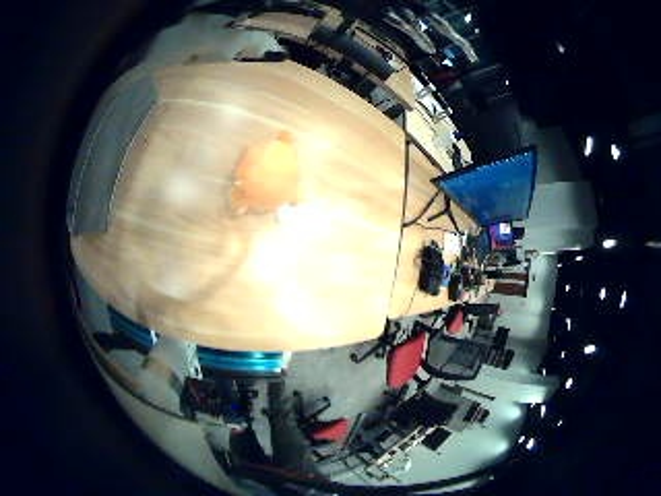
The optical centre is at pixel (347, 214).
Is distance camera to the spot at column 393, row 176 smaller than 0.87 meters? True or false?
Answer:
true
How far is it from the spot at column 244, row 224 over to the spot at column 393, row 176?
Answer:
0.432 meters
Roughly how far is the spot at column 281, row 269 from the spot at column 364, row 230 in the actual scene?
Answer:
0.219 meters
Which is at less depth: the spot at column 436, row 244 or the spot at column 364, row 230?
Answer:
the spot at column 364, row 230
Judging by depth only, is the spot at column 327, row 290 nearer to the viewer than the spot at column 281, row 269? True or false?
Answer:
false
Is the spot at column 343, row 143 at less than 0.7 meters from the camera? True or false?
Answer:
true
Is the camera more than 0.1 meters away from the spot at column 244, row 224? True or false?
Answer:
true
